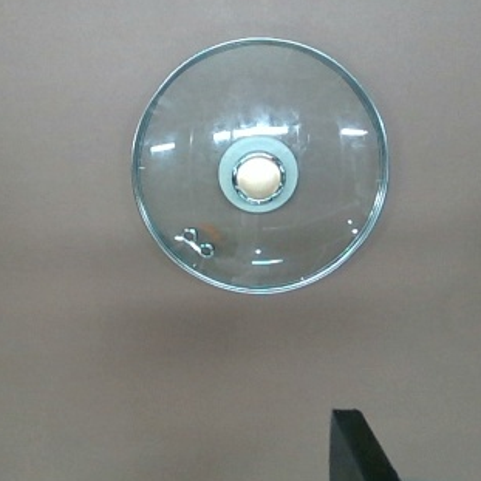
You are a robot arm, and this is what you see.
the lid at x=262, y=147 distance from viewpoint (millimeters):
540
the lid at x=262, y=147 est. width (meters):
0.237
